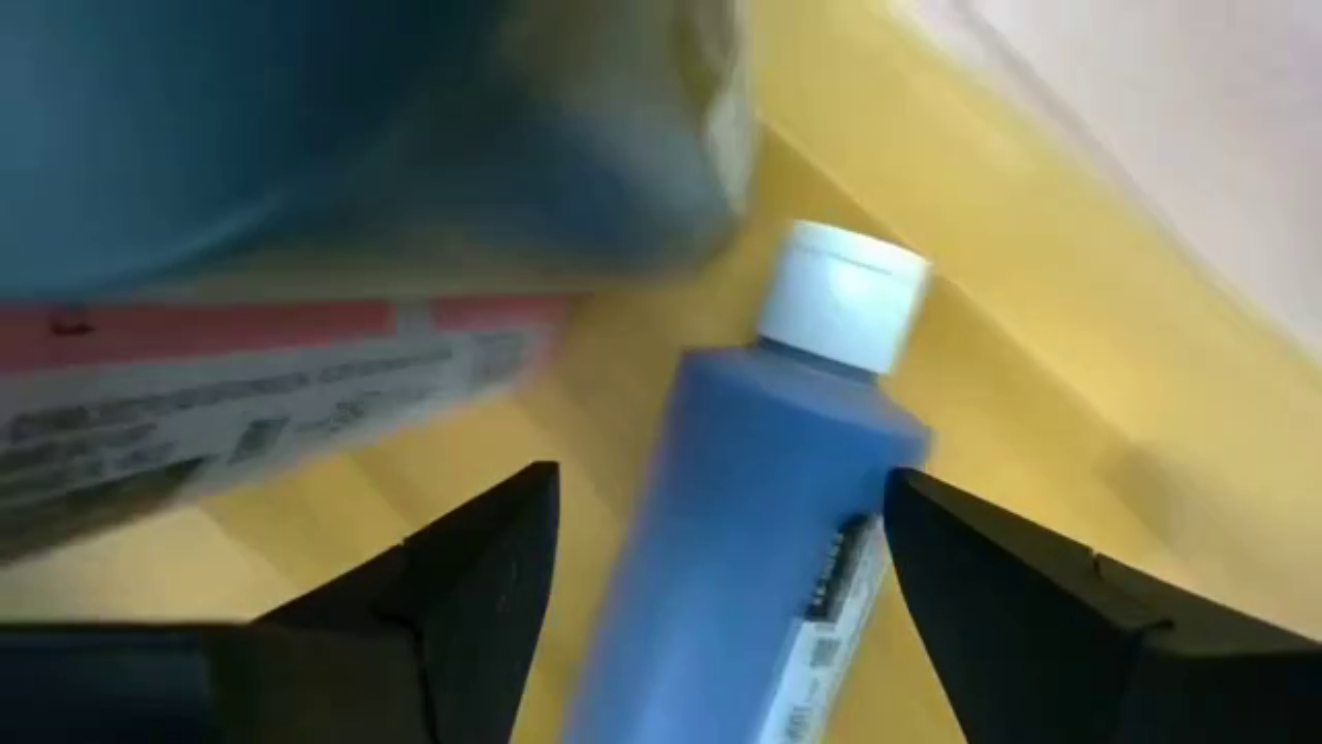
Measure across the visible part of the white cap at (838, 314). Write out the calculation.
Real span ≈ 2.3 cm
Endpoints: (824, 359), (865, 235)
Apparent span = √((865 − 824)² + (359 − 235)²) = 131 px
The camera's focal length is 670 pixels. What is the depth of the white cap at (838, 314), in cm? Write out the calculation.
Distance from the camera = focal length × real span ÷ apparent span = 670 × 2.3 ÷ 131 = 11.8 cm
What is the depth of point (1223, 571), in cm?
14.1
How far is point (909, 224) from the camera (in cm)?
13.6
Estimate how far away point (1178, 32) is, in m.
0.126
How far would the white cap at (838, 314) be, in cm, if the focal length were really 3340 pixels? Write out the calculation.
Distance from the camera = focal length × real span ÷ apparent span = 3340 × 2.3 ÷ 131 = 58.6 cm
